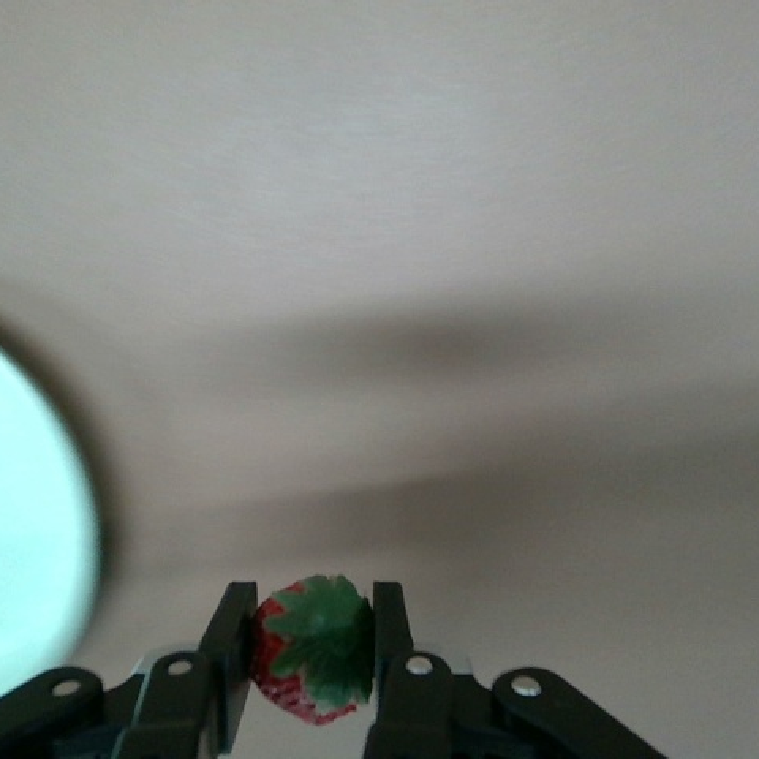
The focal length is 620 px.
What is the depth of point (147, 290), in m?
0.248
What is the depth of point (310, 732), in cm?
28.7
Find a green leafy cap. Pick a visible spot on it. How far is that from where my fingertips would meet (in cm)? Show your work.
Where the fingertips would meet: at (312, 618), depth ≈ 16.4 cm
Green leafy cap: at (310, 649), depth ≈ 13.8 cm
Forward = object depth - fingertip depth = 13.8 - 16.4 = -2.6 cm
Right of the fingertips ≈ 0.1 cm
Down from the fingertips ≈ -0.3 cm
Distance = √(forward² + right² + down²) = √((-2.6)² + 0.1² + (-0.3)²) = 2.6 cm
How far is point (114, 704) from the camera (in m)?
0.113
